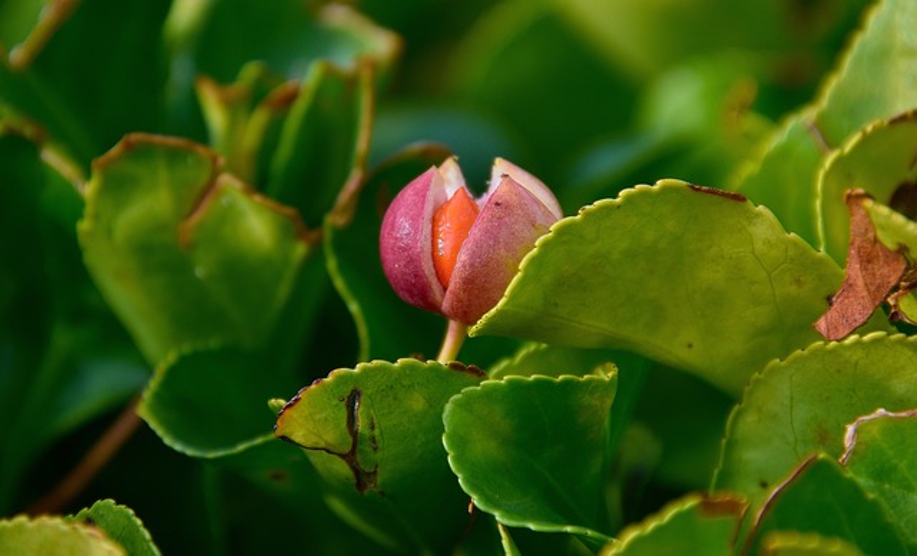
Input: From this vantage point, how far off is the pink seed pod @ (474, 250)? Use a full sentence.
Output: The z-distance from the camera to the pink seed pod @ (474, 250) is 9.3 cm.
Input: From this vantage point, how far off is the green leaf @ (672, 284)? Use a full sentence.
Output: The z-distance from the camera to the green leaf @ (672, 284) is 9.6 cm.
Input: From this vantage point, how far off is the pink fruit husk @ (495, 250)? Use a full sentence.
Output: The z-distance from the camera to the pink fruit husk @ (495, 250) is 9.3 cm.
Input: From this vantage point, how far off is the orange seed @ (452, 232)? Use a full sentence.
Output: The z-distance from the camera to the orange seed @ (452, 232) is 9.5 cm.
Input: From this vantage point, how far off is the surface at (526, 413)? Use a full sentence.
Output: The z-distance from the camera to the surface at (526, 413) is 9.4 cm.
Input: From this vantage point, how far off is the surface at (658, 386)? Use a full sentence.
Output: The z-distance from the camera to the surface at (658, 386) is 11.9 cm.
